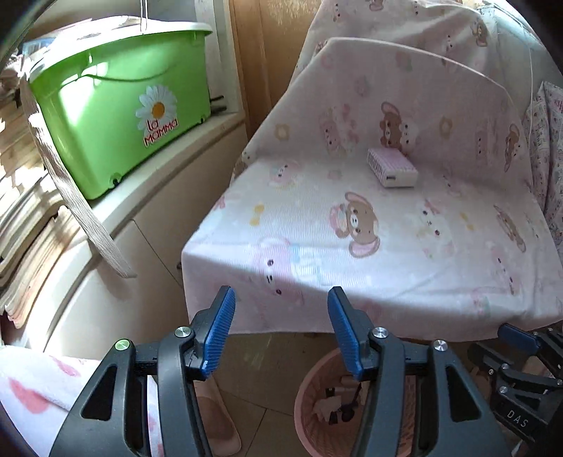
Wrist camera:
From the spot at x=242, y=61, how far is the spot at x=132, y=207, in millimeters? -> 607 millimeters.
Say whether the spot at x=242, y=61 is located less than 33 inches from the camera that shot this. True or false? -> True.
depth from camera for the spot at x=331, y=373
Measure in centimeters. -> 37.0 centimeters.
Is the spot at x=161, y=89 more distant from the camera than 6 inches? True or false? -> True.
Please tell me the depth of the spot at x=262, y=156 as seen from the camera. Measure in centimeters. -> 33.8 centimeters.
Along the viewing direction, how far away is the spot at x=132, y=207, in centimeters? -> 28.3 centimeters.
